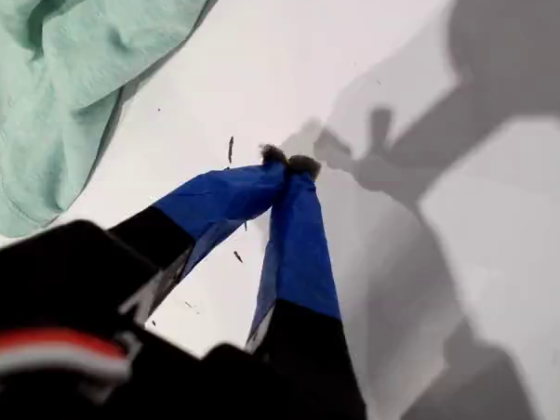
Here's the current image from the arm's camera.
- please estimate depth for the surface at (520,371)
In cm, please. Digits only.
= 16.5
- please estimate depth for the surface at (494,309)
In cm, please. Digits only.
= 16.7
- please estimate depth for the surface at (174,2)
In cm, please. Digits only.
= 21.5
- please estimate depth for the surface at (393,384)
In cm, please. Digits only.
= 19.3
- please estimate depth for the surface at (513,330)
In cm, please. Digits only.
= 16.4
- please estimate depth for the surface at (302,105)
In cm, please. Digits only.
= 19.6
